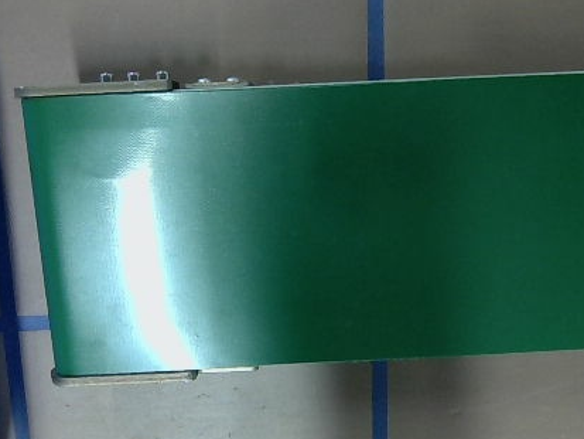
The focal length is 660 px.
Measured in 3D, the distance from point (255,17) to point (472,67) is 136 mm.
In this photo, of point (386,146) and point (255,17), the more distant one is point (255,17).
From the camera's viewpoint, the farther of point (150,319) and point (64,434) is point (64,434).
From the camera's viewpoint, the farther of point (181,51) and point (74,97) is point (181,51).
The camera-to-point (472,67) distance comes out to 401 mm.
